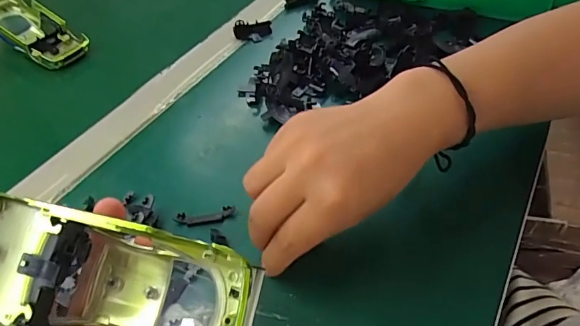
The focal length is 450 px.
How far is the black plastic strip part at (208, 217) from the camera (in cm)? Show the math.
Endpoints: (173, 219), (235, 210)
Physical size: about 4.4 cm
Size in the image = sqrt((235 - 173)^2 + (219 - 210)^2) = 63 px
Depth = focal length * physical size / size in the image = 450 * 4.4 / 63 = 31.4 cm
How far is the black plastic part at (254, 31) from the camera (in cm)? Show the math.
Endpoints: (232, 30), (272, 31)
Physical size: about 4.2 cm
Size in the image = sqrt((272 - 232)^2 + (31 - 30)^2) = 40 px
Depth = focal length * physical size / size in the image = 450 * 4.2 / 40 = 47.2 cm
